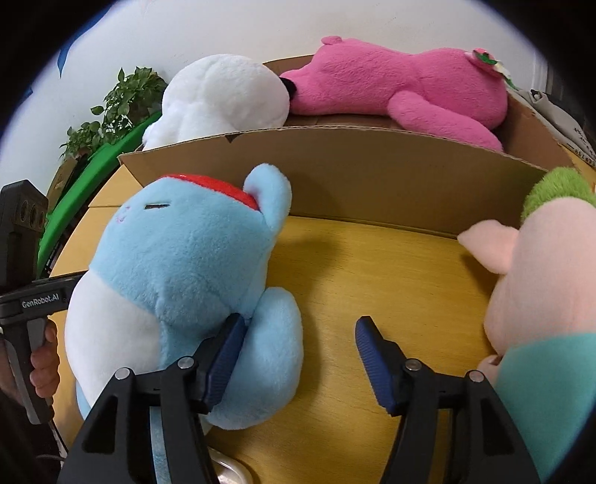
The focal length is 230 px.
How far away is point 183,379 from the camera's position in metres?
0.06

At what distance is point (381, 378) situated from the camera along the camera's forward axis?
75mm

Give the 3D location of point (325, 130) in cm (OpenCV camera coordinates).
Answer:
(1.3, -6.4, 10.3)

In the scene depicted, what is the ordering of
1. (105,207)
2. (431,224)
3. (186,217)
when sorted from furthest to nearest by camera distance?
(105,207) > (431,224) > (186,217)

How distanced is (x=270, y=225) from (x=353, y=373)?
3.72 inches

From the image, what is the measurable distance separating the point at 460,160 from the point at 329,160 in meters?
0.07

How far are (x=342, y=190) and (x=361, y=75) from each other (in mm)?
173

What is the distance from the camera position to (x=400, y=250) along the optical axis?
15.2 cm

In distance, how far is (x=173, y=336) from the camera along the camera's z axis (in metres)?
0.08

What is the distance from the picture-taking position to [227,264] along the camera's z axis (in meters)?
0.10

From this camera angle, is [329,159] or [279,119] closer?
[329,159]

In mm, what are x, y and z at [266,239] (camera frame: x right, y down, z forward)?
(-17, -8, 115)

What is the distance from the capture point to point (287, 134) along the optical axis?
0.366ft

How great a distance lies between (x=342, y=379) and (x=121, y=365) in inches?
4.49

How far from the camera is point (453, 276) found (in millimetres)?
132

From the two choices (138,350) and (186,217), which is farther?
(186,217)

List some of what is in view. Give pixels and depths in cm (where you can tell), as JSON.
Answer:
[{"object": "pink plush", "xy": [402, 86], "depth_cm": 18.3}, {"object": "grey cloth", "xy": [559, 119]}, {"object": "red headband", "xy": [217, 185]}, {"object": "white plush", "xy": [220, 97], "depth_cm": 17.7}, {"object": "cardboard box", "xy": [373, 179], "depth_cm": 12.3}]

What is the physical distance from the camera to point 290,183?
148 millimetres
